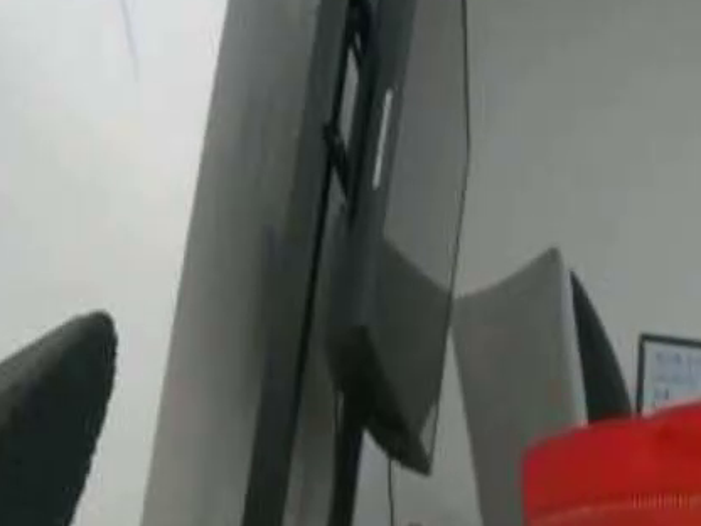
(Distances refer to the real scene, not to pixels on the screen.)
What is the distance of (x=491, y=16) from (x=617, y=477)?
10.474 ft

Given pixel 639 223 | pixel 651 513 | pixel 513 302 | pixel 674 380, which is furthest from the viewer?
pixel 639 223

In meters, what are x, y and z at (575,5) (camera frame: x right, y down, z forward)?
(0.908, -0.770, 3.299)

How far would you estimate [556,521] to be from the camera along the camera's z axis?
326 mm

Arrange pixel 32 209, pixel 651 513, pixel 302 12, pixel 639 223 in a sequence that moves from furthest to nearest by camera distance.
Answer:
pixel 639 223
pixel 302 12
pixel 32 209
pixel 651 513

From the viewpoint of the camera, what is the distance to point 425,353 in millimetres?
1335

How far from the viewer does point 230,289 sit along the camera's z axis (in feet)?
3.516

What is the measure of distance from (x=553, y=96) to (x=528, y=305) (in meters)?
1.593

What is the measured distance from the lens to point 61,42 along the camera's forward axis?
3.328 ft

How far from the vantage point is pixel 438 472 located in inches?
113.30

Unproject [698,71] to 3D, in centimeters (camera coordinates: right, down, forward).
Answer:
(134.5, -55.1, 312.8)

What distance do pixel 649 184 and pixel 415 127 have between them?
7.588 feet

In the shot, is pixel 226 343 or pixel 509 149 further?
pixel 509 149

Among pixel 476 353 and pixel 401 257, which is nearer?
pixel 401 257

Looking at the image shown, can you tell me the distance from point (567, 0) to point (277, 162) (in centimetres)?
240.5

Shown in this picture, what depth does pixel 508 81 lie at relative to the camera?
128.27 inches

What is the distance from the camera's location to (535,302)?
1.750 m

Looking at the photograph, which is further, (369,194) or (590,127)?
(590,127)

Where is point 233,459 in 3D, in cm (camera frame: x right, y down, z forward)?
(-16.0, 20.5, 113.0)

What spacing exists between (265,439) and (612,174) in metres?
2.384

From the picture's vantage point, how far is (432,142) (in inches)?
45.30

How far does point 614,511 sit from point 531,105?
9.915 feet

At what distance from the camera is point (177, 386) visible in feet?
3.058
